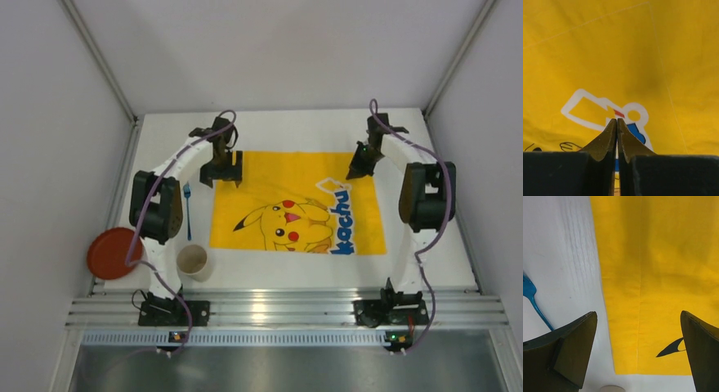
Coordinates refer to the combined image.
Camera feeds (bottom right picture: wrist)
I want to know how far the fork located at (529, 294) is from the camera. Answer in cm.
I'd say 19.8 cm.
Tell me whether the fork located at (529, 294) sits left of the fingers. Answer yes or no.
Yes
